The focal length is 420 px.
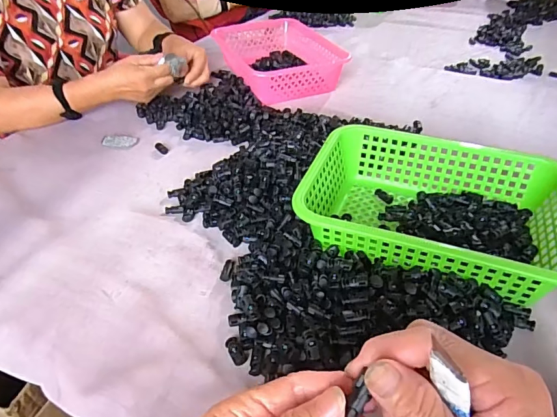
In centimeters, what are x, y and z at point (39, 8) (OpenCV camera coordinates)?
(-47.9, -40.1, 83.6)

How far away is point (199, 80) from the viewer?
0.862 m

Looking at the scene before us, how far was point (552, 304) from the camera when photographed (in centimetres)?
43.9

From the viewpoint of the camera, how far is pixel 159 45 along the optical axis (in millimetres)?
994

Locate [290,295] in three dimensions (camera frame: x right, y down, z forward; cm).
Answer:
(1.2, 8.9, 42.8)

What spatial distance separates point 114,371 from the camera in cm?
38.0

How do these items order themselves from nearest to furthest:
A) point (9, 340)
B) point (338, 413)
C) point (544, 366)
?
point (338, 413) → point (544, 366) → point (9, 340)

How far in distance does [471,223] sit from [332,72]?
1.513 feet

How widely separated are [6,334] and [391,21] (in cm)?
140.6

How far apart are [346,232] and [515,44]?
105.1 centimetres

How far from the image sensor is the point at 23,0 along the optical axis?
0.813m

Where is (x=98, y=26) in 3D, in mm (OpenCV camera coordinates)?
(-400, -406, 930)

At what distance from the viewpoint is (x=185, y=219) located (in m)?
0.552

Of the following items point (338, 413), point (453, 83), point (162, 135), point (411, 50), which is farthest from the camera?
point (411, 50)

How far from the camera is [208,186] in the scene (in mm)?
586

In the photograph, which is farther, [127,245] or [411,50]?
[411,50]

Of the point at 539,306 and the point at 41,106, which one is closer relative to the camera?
the point at 539,306

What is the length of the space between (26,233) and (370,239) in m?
0.430

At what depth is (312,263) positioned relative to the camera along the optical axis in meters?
0.447

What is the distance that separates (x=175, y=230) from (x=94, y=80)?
0.405 meters

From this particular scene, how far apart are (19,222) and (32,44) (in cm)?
45.2

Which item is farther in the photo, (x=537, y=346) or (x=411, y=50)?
(x=411, y=50)

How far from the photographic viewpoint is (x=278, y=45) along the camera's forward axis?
105.6cm
